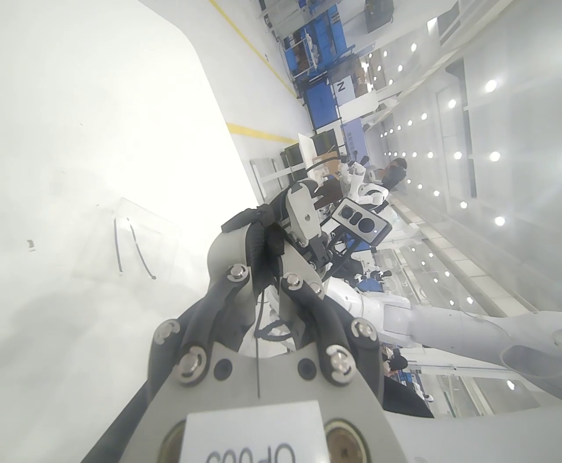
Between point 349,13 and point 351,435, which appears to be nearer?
point 351,435

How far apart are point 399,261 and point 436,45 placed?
5.21 meters

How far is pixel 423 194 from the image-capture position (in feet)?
19.64

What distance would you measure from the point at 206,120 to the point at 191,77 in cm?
10.6

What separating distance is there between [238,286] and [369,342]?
5.6 cm

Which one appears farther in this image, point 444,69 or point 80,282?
point 444,69

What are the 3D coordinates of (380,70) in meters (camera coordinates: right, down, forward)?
(3.137, -4.571, 5.606)

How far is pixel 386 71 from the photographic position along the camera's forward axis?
18.356 feet

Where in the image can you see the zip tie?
(259,329)

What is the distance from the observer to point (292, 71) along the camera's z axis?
5036mm

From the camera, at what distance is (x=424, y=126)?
5.56 m

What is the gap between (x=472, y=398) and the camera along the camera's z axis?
149.30 inches

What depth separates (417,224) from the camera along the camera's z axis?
19.239ft

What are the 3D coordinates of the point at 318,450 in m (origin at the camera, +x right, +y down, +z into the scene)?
(0.011, 0.050, 0.044)

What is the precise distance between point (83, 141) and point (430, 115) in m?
7.40

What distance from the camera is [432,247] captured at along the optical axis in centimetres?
539.5

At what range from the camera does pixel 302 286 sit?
0.297ft
